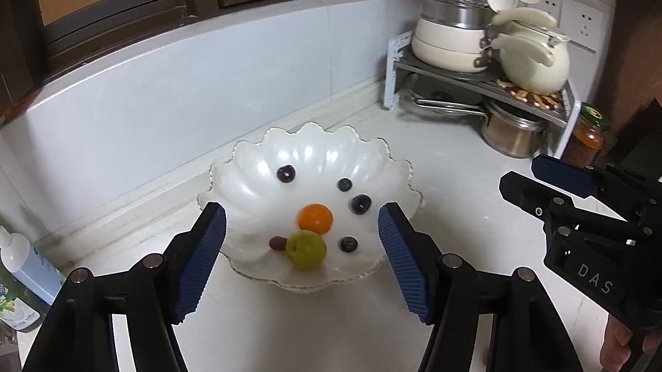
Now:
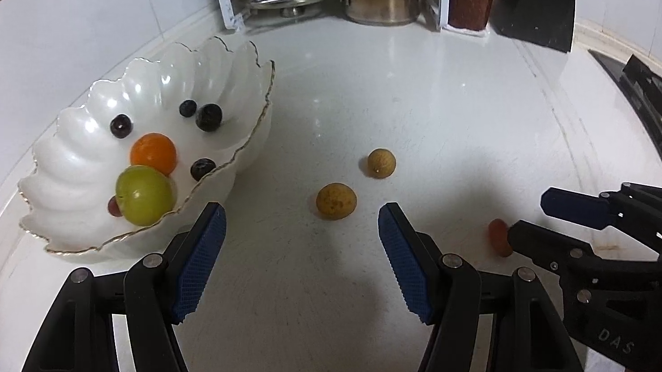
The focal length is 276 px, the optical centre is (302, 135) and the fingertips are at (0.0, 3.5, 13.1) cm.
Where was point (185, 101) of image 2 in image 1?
[343, 178]
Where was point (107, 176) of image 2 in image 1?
[267, 211]
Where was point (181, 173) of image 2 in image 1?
[330, 238]
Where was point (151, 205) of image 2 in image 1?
[313, 261]
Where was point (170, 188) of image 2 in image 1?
[323, 248]
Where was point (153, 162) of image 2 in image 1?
[318, 228]
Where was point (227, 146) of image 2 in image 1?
[369, 231]
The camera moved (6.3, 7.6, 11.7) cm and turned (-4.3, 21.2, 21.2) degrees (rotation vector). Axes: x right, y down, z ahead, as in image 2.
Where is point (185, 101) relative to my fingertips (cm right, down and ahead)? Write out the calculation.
Match in image 1: (343, 178)
Lens distortion: too large to triangulate
Estimated depth: about 29.7 cm
Right of the camera: about -13.5 cm
Down from the camera: about -3.9 cm
Offset = (right, down, depth) - fingertips = (-13.5, -3.9, 29.7) - (0.0, 3.5, 13.1) = (-13.5, -7.4, 16.6) cm
Would the fingertips close on that exact spot? no
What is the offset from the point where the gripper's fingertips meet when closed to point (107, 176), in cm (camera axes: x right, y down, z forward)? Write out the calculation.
Match in image 1: (267, 211)
Lens distortion: too large to triangulate
Estimated depth: about 24.5 cm
Right of the camera: about -21.3 cm
Down from the camera: about 4.5 cm
Offset = (right, down, depth) - fingertips = (-21.3, 4.5, 24.5) - (0.0, 3.5, 13.1) = (-21.3, 1.0, 11.4) cm
Would the fingertips close on that exact spot? no
